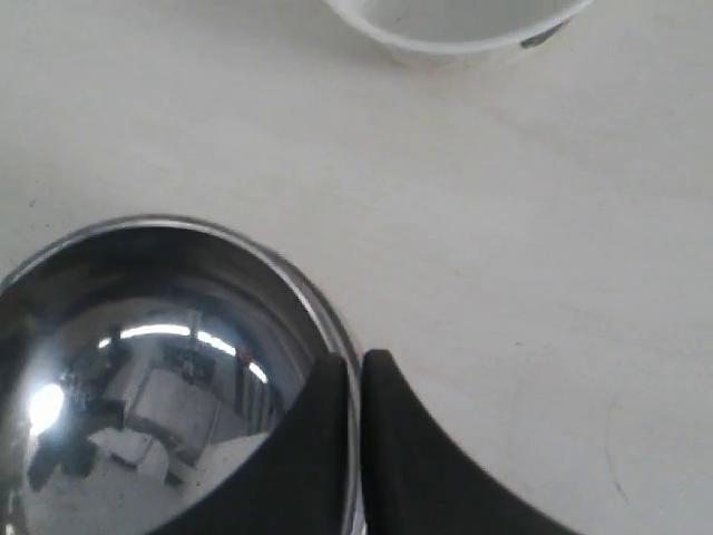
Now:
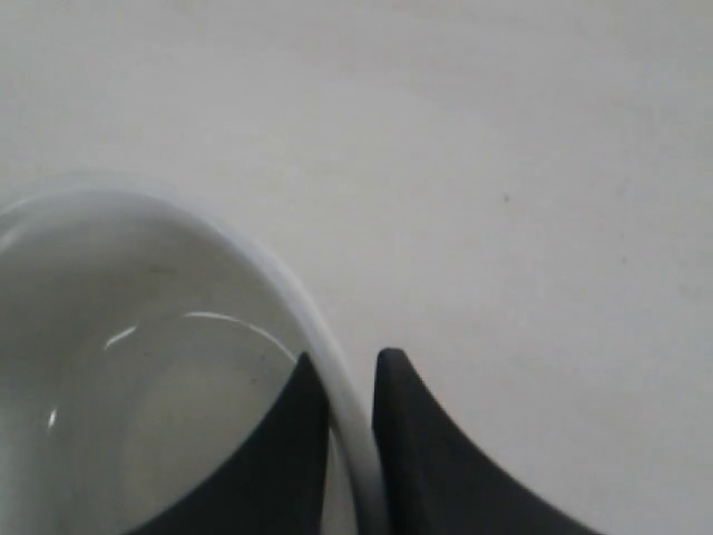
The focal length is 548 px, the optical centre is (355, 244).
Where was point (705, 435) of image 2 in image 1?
[682, 155]
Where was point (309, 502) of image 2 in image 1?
on the gripper
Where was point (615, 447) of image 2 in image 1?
[593, 181]
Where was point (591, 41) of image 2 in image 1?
out of view
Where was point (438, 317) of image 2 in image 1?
[403, 91]
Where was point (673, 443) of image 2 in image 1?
[651, 168]
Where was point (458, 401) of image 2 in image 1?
[427, 166]
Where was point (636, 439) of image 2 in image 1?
[614, 171]
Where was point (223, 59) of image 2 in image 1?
out of view
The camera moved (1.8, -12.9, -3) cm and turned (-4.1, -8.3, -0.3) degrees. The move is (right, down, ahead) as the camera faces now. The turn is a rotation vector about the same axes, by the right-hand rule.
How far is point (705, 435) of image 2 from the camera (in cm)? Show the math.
In image 1: (682, 155)
Lens distortion: small
Corrected for the turn = (682, 155) rotated by (4.1, 8.3, 0.3) degrees = (808, 104)
Parallax in y = 104 - 435 = -331 px
Pixels from centre = 104 - 244 = -140 px
Depth = (focal length × move down - pixels from centre × move ahead) / parallax = (548 × (-12.9) - (-140) × (-3)) / (-331) = (-7069.2 - 420) / (-331) = -7489.2 / (-331) = 22.6 cm
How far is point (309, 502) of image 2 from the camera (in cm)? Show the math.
In image 1: it moves with the camera, so can't triangulate
Depth ≈ 7.0 cm
